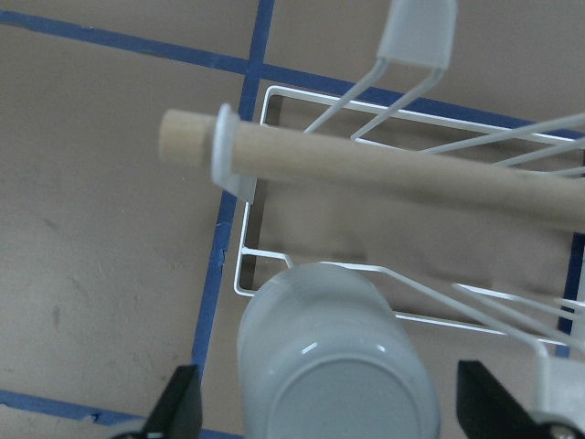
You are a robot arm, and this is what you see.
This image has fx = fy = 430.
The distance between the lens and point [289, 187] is 0.275 m.
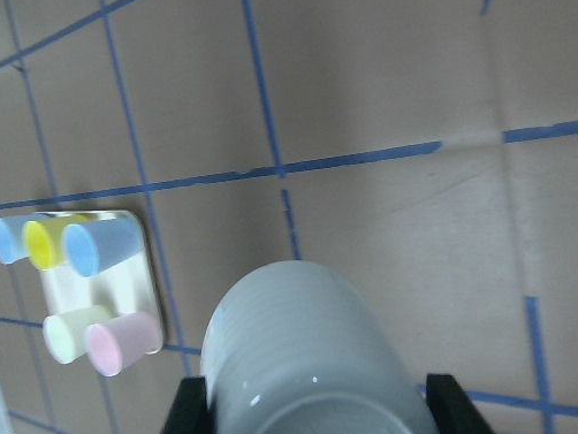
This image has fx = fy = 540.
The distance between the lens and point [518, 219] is 0.451 m.
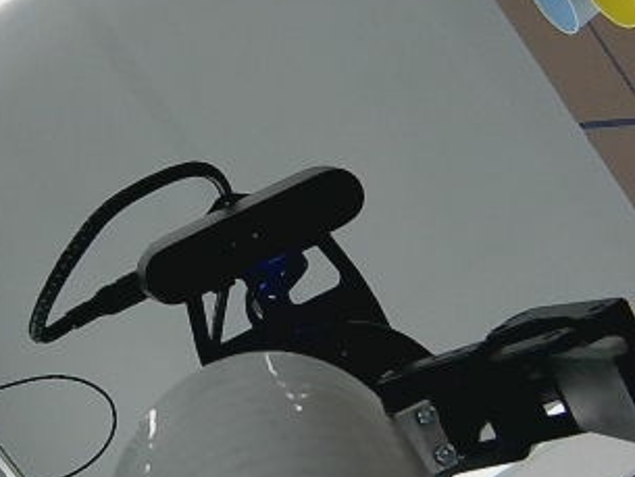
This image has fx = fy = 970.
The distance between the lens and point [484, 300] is 2.546 m.
